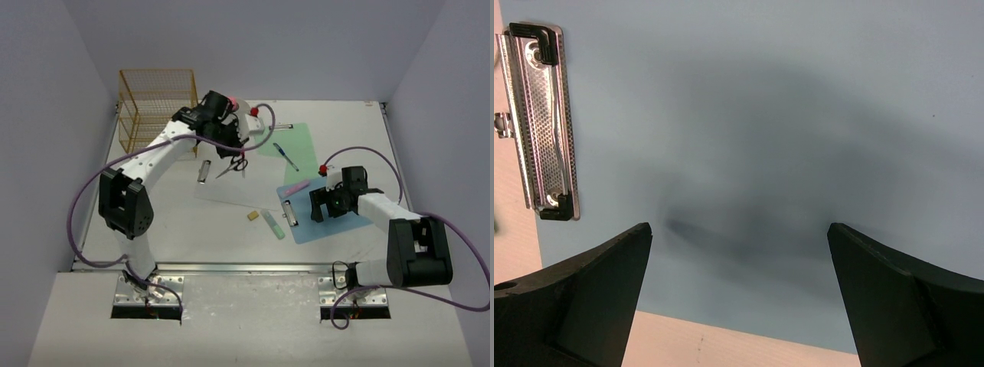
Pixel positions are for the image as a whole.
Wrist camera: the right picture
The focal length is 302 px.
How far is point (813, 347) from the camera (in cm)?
18.1
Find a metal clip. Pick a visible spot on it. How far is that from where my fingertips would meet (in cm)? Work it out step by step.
Where the fingertips would meet: pixel (739, 232), depth ≈ 14.9 cm
Metal clip: pixel (540, 122), depth ≈ 14.9 cm
Forward = object depth - fingertip depth = 14.9 - 14.9 = 0.0 cm
Right of the fingertips ≈ -10.0 cm
Down from the fingertips ≈ -5.5 cm
Distance = √(forward² + right² + down²) = √(0.0² + (-10.0)² + (-5.5)²) = 11.4 cm
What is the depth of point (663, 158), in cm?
15.1
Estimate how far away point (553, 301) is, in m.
0.074
